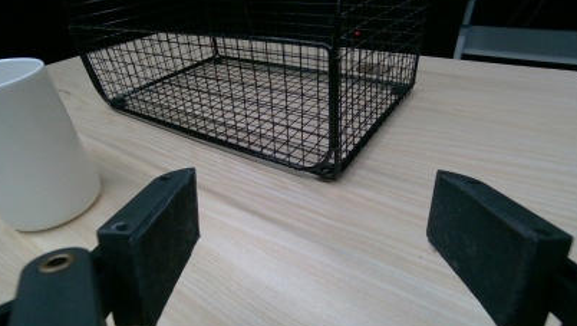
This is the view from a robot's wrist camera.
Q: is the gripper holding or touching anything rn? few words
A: No, nothing between the jaws
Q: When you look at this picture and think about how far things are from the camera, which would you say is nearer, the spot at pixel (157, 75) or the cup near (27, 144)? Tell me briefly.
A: I'd say the cup near (27, 144).
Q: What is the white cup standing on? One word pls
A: Table
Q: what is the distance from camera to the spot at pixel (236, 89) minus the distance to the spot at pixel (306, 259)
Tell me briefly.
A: The spot at pixel (236, 89) is 221 mm farther back.
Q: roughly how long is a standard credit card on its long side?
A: A standard credit card is about 8.6 cm long.
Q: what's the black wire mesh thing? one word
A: Basket
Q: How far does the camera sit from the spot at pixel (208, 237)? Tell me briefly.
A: It's 203 mm away.
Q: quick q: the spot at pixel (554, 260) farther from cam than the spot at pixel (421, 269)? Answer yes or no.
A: no
